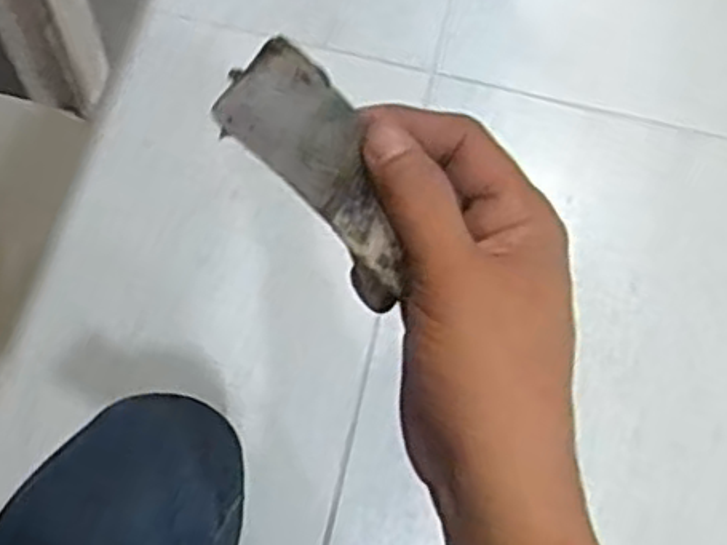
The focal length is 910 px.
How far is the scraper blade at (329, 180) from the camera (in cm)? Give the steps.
Opposite edges: (229, 71), (403, 274)
True span ≈ 9.0 cm
Span in pixels = √((403 − 229)² + (274 − 71)²) = 267 px
Depth = focal length × true span / span in pixels = 910 × 9.0 / 267 = 30.7 cm
